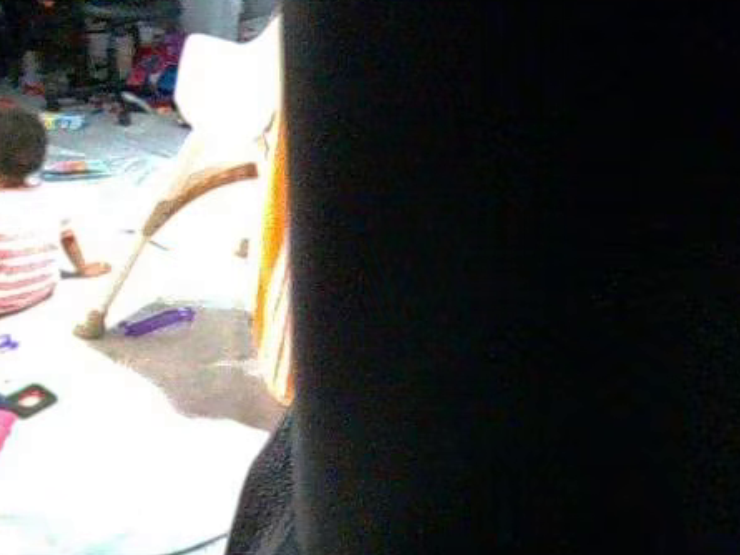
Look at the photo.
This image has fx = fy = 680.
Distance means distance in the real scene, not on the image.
Give an estimate of the distance between point (45,366) and point (105,361). No need to be exact. Say it as you would aloud.
Answer: eleven centimetres
closer one? point (70,500) / point (105,361)
Answer: point (70,500)
How far does point (45,366) lie from the point of view of this shot? No need to be exact. Say it as you would aloud.
Answer: one hundred twenty-eight centimetres
Could you work out the distance between point (70,500) and point (103,514)? No need to be exact. Say it as you would aloud.
Answer: six centimetres
